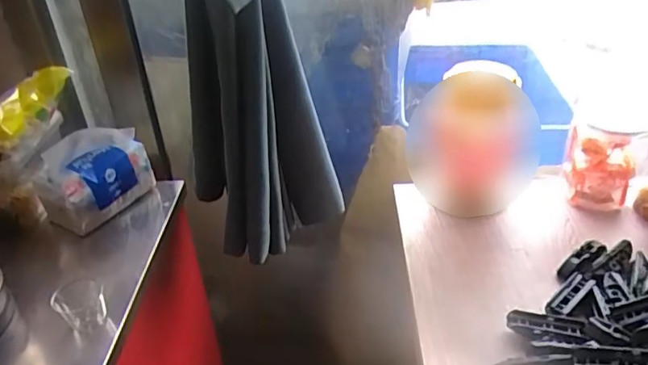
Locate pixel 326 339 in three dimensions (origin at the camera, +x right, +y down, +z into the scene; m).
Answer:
(0.007, 0.407, 1.387)

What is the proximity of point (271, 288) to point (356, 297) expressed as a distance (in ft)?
0.814

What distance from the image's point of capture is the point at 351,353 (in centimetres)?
136.1

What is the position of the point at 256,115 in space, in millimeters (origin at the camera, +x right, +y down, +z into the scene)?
(-87, -86, 690)

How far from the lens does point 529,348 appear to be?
479 millimetres

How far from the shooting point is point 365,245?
1224mm

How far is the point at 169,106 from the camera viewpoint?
1.317m

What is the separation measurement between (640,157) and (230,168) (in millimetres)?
523

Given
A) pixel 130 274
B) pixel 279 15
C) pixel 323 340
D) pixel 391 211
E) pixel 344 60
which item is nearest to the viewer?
pixel 279 15

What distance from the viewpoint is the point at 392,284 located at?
1.255 m

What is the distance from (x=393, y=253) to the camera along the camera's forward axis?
1.204m

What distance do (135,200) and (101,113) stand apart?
0.817ft

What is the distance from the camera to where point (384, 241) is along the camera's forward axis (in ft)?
3.895

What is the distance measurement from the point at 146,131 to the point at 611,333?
0.713 m

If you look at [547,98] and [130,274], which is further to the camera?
[547,98]

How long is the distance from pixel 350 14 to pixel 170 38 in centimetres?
43.1

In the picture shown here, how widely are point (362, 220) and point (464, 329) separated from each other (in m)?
0.663

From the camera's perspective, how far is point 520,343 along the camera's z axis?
1.608ft

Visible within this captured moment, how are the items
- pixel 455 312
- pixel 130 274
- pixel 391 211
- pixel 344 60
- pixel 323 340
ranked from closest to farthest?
1. pixel 455 312
2. pixel 130 274
3. pixel 344 60
4. pixel 391 211
5. pixel 323 340

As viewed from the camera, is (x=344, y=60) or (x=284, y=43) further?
(x=344, y=60)

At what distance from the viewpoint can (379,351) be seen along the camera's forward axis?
1.332 metres

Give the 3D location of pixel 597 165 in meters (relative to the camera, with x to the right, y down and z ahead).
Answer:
(0.325, -0.021, 0.634)

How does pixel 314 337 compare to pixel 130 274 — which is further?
pixel 314 337
